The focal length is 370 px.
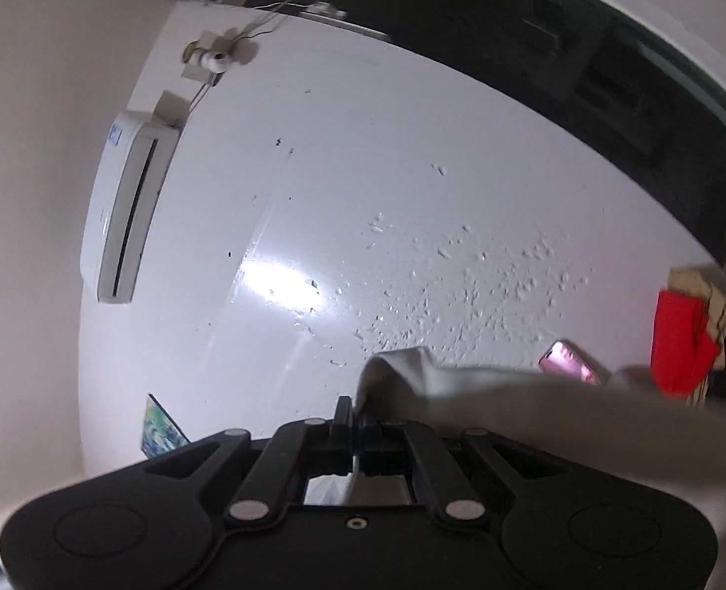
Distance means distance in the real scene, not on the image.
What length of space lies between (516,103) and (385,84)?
0.314 metres

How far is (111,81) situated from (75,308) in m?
1.289

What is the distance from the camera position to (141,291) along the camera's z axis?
1.326 metres

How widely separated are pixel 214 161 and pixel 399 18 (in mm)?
701

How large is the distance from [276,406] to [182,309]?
50.4cm

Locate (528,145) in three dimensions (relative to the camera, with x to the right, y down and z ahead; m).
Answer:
(0.349, -0.324, 0.680)

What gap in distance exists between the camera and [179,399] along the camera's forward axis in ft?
4.362

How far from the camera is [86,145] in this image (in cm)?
123.3

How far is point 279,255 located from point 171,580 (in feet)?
3.232

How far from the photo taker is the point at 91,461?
2.157 m

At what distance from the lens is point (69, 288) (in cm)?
156.9

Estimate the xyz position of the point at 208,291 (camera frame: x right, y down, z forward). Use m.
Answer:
(-0.510, -0.016, 1.136)

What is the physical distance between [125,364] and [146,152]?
1040mm

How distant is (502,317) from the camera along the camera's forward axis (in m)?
0.765

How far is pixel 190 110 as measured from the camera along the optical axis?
1.072 metres

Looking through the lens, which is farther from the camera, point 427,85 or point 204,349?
point 204,349

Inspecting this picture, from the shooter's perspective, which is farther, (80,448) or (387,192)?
(80,448)

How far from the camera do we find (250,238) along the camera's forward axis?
1.023 meters

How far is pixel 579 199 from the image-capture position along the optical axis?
0.653 m

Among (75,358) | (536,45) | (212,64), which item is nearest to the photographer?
(536,45)

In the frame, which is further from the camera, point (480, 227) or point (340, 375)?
point (340, 375)

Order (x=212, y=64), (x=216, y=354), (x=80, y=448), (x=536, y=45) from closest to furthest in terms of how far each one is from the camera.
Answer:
(x=536, y=45)
(x=212, y=64)
(x=216, y=354)
(x=80, y=448)

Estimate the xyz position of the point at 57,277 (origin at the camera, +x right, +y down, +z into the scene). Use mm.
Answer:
(-1639, -127, 1469)
